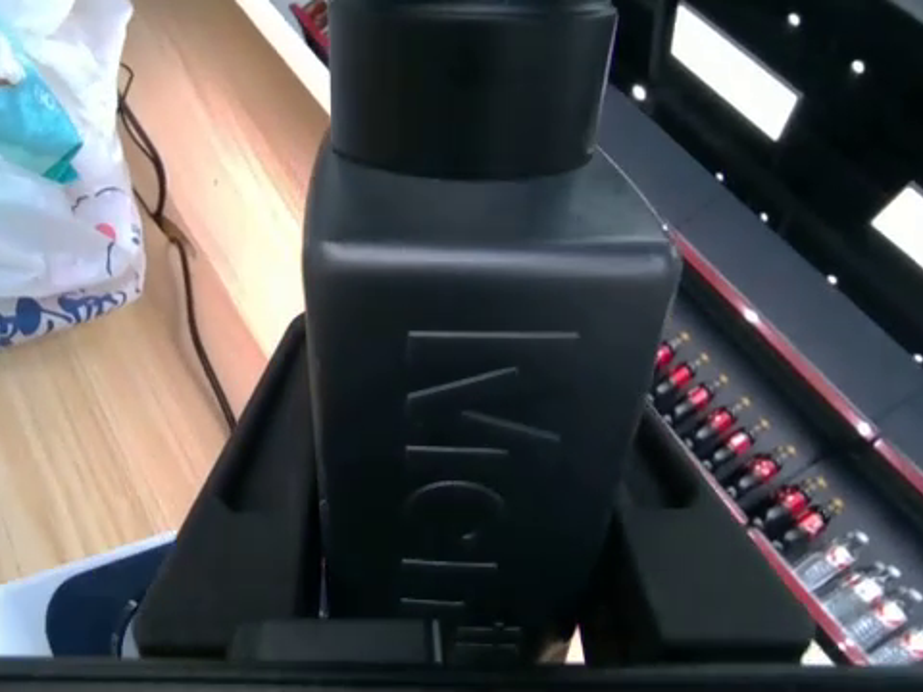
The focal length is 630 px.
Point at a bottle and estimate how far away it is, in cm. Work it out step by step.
Pixel: (829, 560)
Opposite edges: (801, 580), (866, 536)
Span in pixels = sqrt((866 - 801)^2 + (580 - 536)^2) = 78 px
Physical span ≈ 22.7 cm
Distance = focal length * physical span / span in pixels = 630 * 22.7 / 78 = 183.3 cm
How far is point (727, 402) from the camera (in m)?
1.901
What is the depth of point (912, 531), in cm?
173.3
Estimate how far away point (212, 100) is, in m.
0.600
